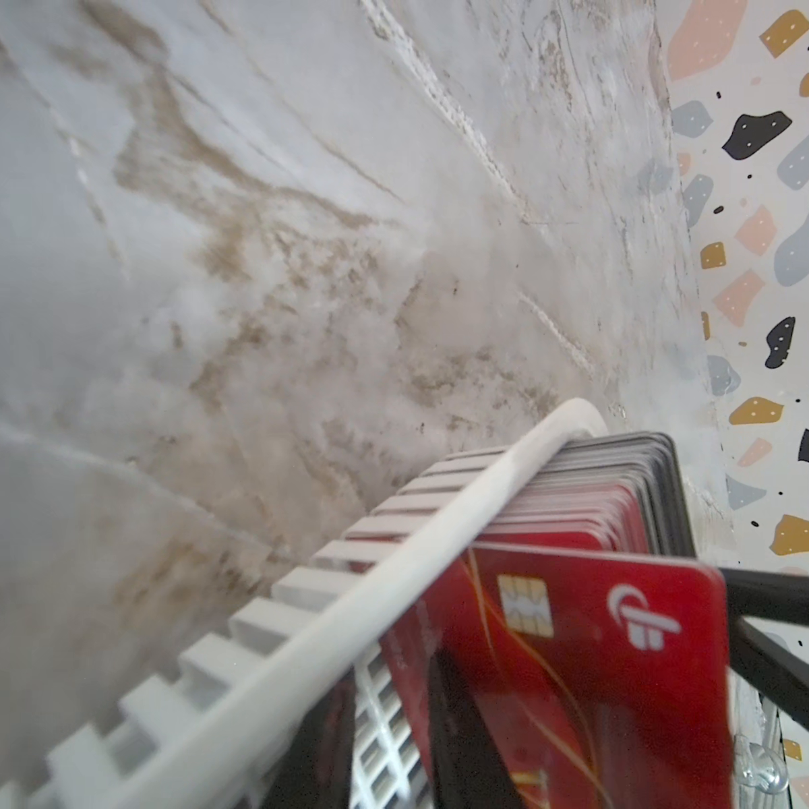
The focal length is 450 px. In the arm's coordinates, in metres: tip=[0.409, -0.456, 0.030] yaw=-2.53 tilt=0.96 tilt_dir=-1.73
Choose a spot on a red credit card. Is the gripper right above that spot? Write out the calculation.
Red credit card: at (584, 642)
Spot straight below the gripper: (370, 669)
Gap right in the image ≈ 0.004 m
Gap up in the image ≈ 0.013 m
Image right, in the arm's axes = (cos(yaw), sin(yaw)) = (cos(-2.53), sin(-2.53)) = (-0.819, -0.574)
Image up, in the arm's axes = (-sin(yaw), cos(yaw)) = (0.574, -0.819)
Move = gap right * image right + gap up * image up = 0.004 * (-0.819, -0.574) + 0.013 * (0.574, -0.819) = (0.004, -0.013) m
Target = tip + move = (0.409, -0.456) + (0.004, -0.013) = (0.413, -0.469) m
Distance to move = sqrt(0.004^2 + (-0.013)^2) = 0.014 m
Lined up (within 0.02 m)? 0.014 < 0.02, so yes
